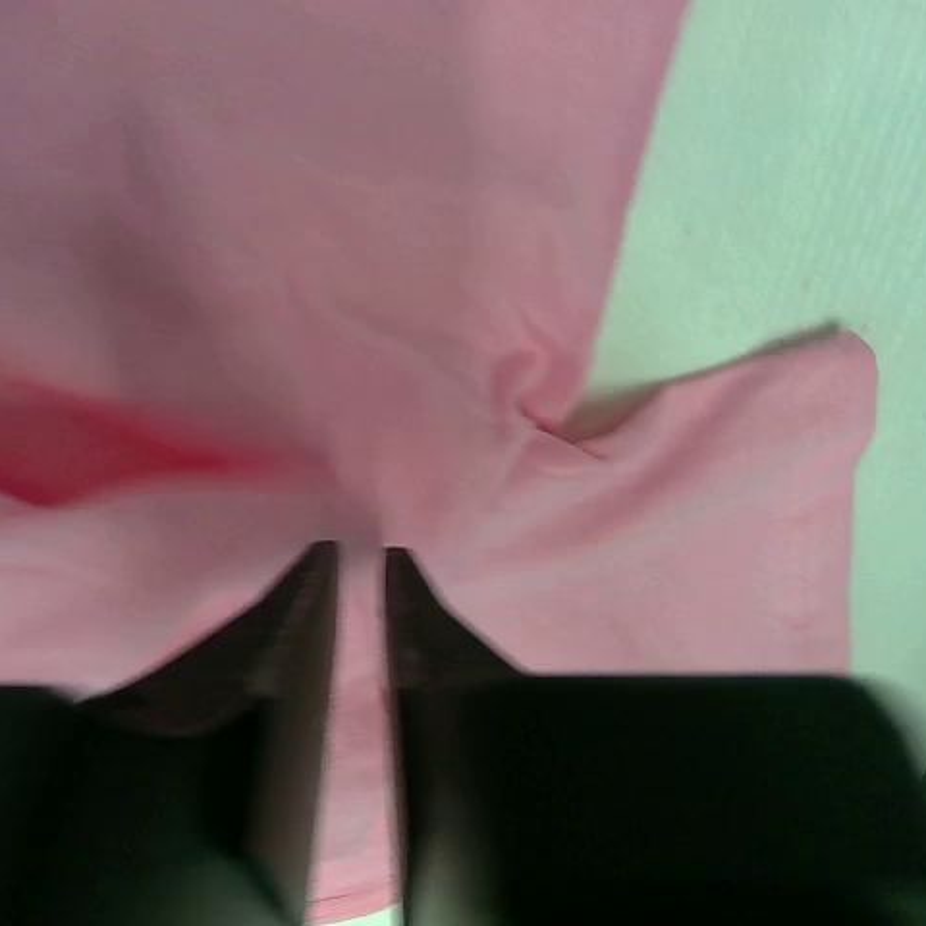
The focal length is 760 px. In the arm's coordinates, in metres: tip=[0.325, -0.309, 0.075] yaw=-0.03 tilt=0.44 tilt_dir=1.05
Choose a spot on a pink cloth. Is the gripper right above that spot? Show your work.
Pink cloth: pixel (166, 290)
Going straight down, the gripper lands at: (331, 467)
Offset right in the picture ≈ -0.033 m
Offset up in the picture ≈ 0.045 m
Picture right, in the arm's axes = (cos(yaw), sin(yaw)) = (cos(-0.03), sin(-0.03)) = (1.000, -0.030)
Picture up, in the arm's axes = (-sin(yaw), cos(yaw)) = (0.030, 1.000)
Move = offset right · picture right + offset up · picture up = -0.033 · (1.000, -0.030) + 0.045 · (0.030, 1.000) = (-0.032, 0.046) m
Target = tip + move = (0.325, -0.309) + (-0.032, 0.046) = (0.293, -0.263) m
Length of the move = √((-0.032)² + 0.046²) = 0.056 m
Lined up (within 0.02 m)? 0.056 ≥ 0.02, so no
